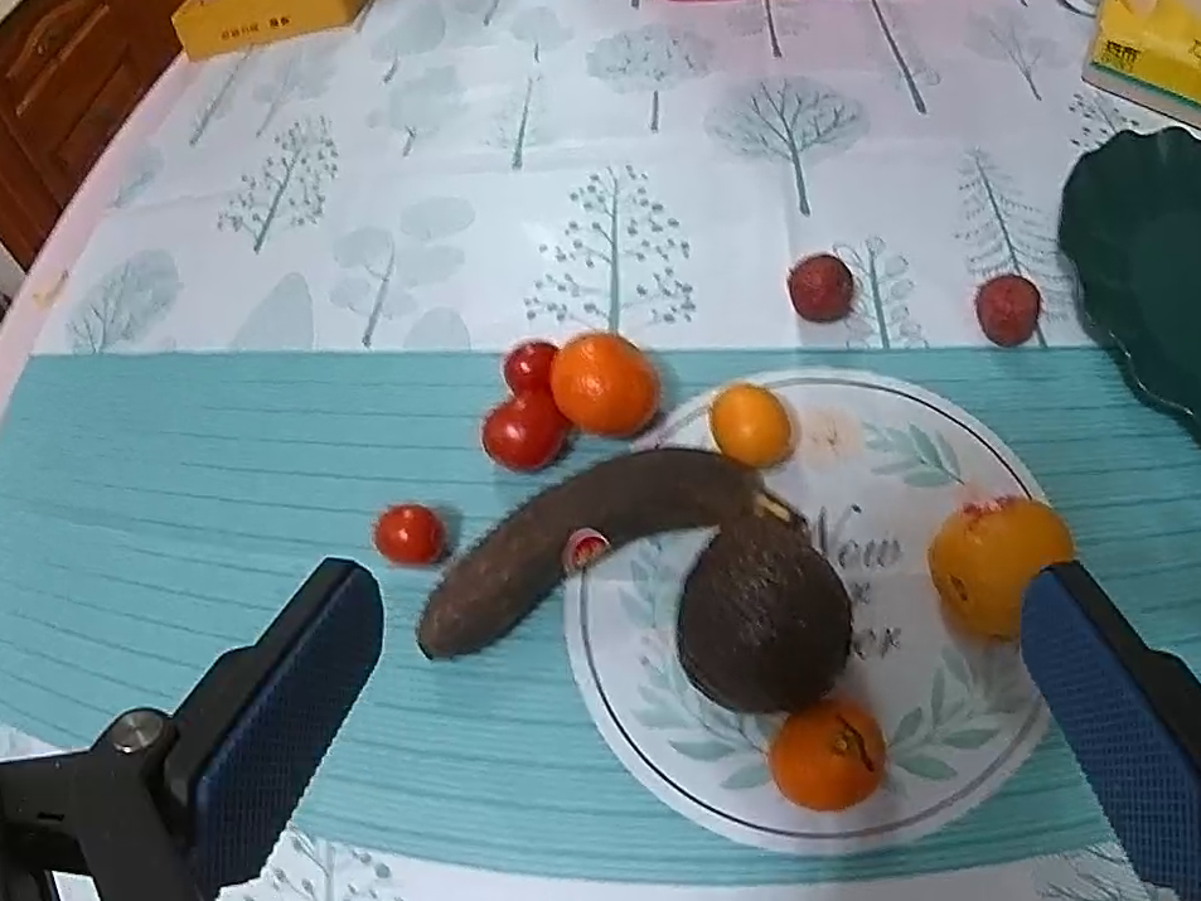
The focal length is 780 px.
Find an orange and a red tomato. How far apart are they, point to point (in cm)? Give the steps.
Orange: pixel (603, 379), depth ≈ 30.4 cm
Red tomato: pixel (524, 431), depth ≈ 30.6 cm
Difference across the image ≈ 3.8 cm
Depth difference = 30.6 − 30.4 = 0.2 cm
Straight-line distance = √(difference across the image² + depth difference²) = √(3.8² + 0.2²) = 3.8 cm
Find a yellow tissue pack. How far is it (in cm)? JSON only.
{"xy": [1170, 44], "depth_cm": 42.1}
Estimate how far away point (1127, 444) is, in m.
0.315
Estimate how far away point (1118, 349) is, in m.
0.345
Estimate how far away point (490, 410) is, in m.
0.340
